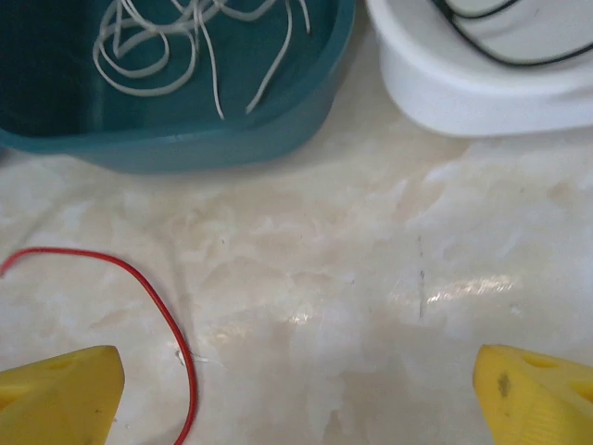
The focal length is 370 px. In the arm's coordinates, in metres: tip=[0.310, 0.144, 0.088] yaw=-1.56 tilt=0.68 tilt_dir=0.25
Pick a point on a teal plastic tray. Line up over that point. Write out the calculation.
Teal plastic tray: pixel (58, 107)
Spot straight below the gripper: (328, 336)
Error right in the picture ≈ -0.135 m
Error up in the picture ≈ 0.114 m
Picture right, in the arm's axes = (cos(yaw), sin(yaw)) = (cos(-1.56), sin(-1.56)) = (0.011, -1.000)
Picture up, in the arm's axes = (-sin(yaw), cos(yaw)) = (1.000, 0.011)
Move = error right · picture right + error up · picture up = -0.135 · (0.011, -1.000) + 0.114 · (1.000, 0.011) = (0.113, 0.136) m
Target = tip + move = (0.310, 0.144) + (0.113, 0.136) = (0.423, 0.280) m
Distance to move = √(0.113² + 0.136²) = 0.177 m
Lined up to begin with (within 0.02 m)? 0.177 ≥ 0.02, so no
